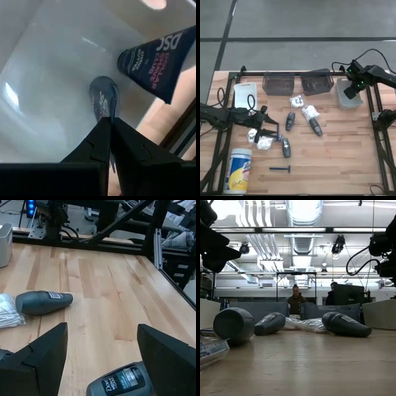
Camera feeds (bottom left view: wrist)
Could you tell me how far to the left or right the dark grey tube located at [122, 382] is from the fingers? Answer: 0.033 meters right
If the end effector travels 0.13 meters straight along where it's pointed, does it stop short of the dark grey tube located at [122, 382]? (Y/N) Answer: N
